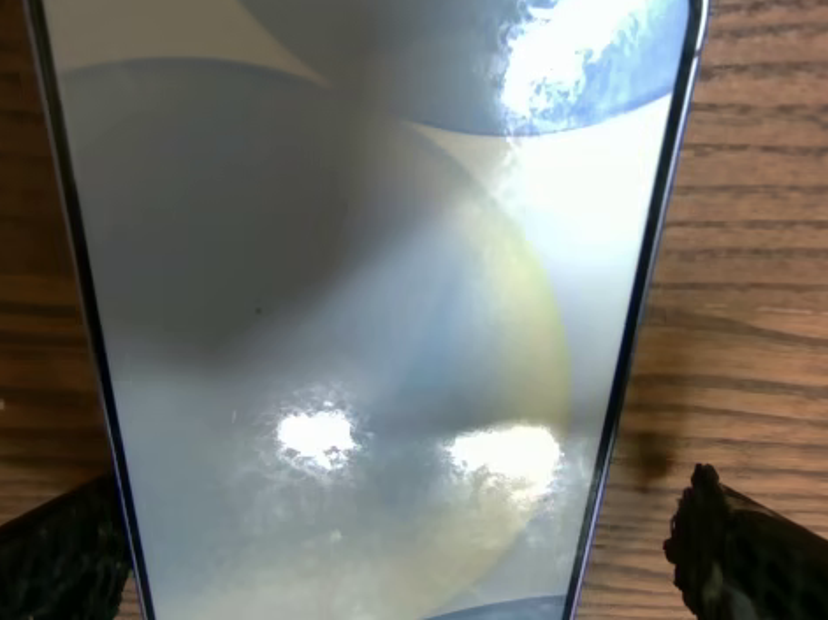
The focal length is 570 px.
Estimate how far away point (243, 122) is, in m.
0.07
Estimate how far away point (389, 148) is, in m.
0.07
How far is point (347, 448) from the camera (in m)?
0.09
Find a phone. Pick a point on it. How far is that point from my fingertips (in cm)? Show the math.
Where the fingertips would meet: at (408, 507), depth ≈ 9.5 cm
Phone: at (368, 160), depth ≈ 7.2 cm
Ahead = object depth − fingertip depth = 7.2 − 9.5 = -2.3 cm
Right of the fingertips ≈ -0.5 cm
Down from the fingertips ≈ -5.2 cm
Total distance = √(ahead² + right² + down²) = √((-2.3)² + (-0.5)² + (-5.2)²) = 5.7 cm
